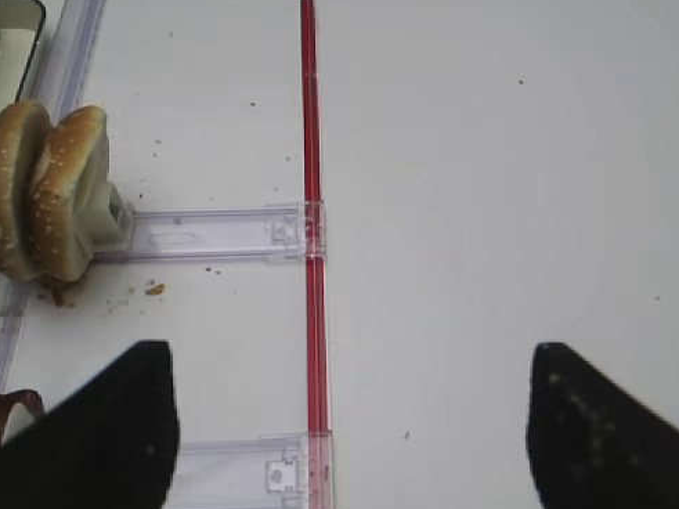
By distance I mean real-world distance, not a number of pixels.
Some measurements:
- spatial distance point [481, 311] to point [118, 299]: 8.0 inches
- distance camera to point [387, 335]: 14.7 inches
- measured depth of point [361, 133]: 17.8 inches
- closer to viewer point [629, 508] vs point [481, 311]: point [629, 508]
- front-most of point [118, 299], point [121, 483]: point [121, 483]
